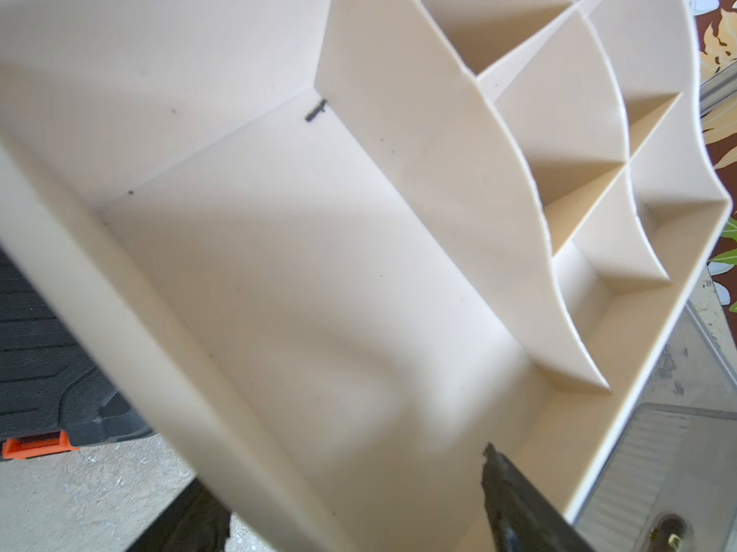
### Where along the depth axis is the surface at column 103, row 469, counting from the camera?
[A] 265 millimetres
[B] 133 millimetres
A

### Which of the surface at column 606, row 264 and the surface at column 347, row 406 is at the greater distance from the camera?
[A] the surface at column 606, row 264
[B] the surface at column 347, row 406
A

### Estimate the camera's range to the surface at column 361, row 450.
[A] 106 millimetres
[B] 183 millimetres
A

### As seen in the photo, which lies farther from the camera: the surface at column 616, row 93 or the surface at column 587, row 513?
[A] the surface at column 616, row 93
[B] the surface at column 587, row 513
B

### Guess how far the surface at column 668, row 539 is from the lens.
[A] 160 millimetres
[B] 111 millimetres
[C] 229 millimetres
A

